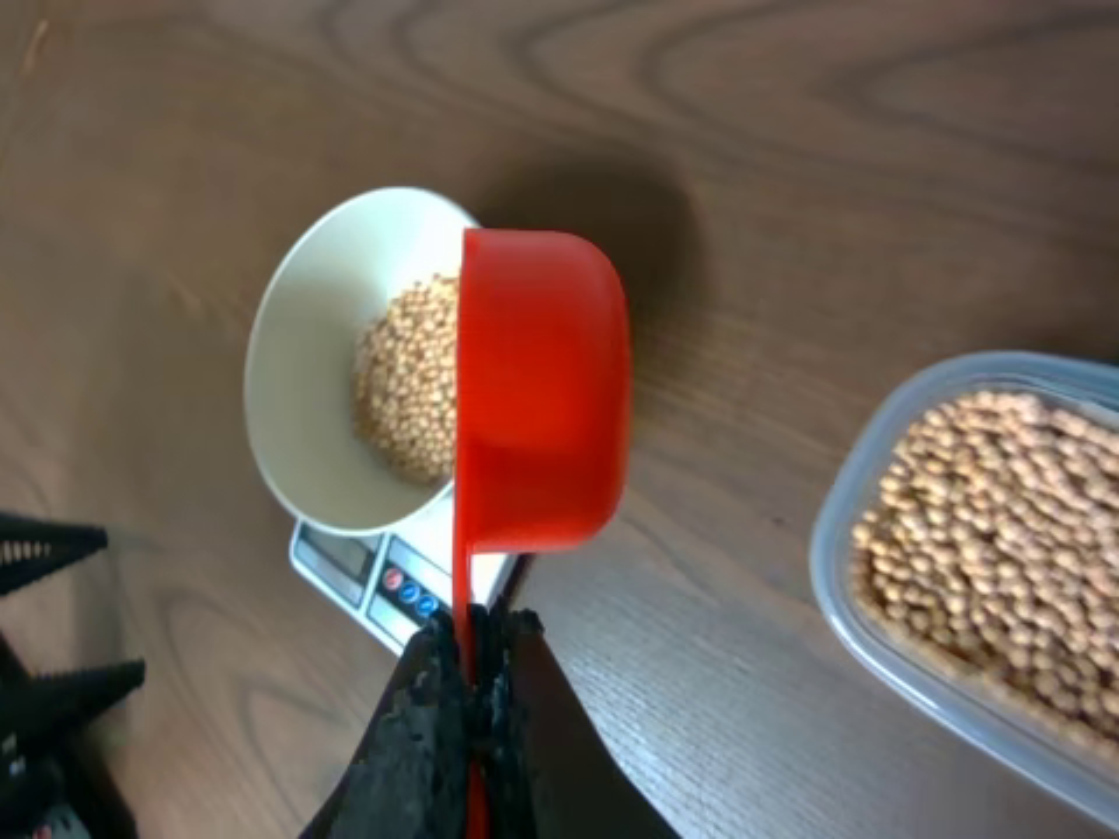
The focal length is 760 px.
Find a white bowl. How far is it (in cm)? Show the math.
Position in the image: (381, 243)
Endpoints: (336, 533), (372, 192)
Apparent size = sqrt((372 - 336)**2 + (533 - 192)**2) = 343 px
Physical size ~ 16.8 cm
Depth = focal length * physical size / apparent size = 760 * 16.8 / 343 = 37.2 cm
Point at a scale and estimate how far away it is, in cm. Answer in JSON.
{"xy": [381, 574], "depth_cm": 44.4}
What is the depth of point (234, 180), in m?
0.618
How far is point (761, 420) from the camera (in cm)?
34.8
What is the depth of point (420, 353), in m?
0.413
